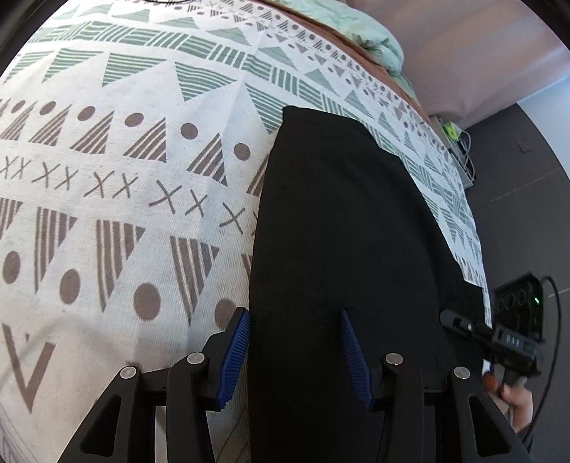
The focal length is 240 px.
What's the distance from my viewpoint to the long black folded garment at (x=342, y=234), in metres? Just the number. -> 0.172
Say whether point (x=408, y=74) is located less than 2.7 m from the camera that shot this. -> Yes
